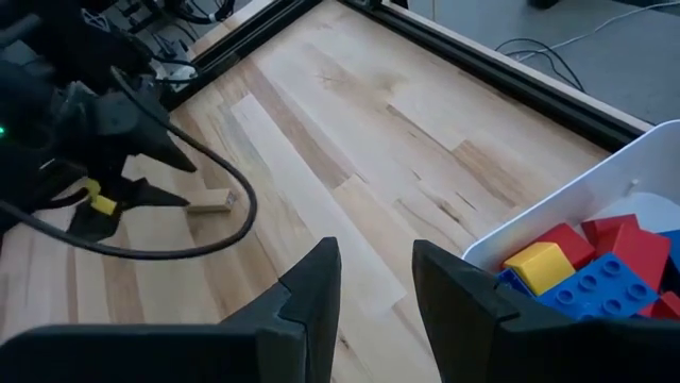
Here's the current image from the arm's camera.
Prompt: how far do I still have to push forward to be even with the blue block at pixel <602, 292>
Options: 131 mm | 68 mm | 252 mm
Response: 68 mm

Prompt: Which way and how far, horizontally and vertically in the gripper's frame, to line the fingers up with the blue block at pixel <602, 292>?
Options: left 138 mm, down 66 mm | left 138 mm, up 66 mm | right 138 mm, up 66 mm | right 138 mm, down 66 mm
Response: right 138 mm, down 66 mm

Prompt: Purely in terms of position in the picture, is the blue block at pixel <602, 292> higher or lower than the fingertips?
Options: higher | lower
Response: lower

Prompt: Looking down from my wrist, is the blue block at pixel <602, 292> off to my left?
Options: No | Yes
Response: No

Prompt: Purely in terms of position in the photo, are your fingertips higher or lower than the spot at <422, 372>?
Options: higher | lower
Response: higher

